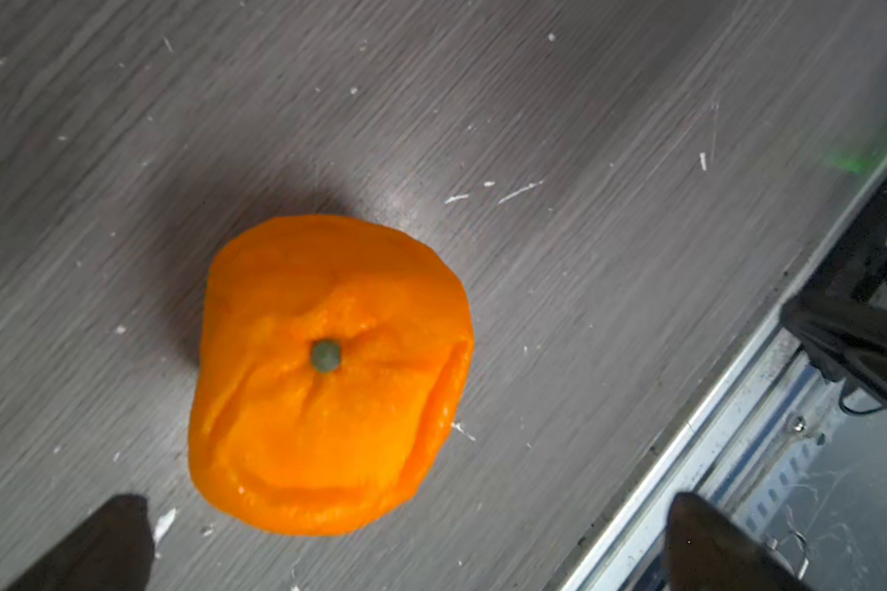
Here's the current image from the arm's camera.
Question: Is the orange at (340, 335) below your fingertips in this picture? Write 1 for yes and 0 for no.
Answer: 0

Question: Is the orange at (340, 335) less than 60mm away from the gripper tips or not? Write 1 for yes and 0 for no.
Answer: 1

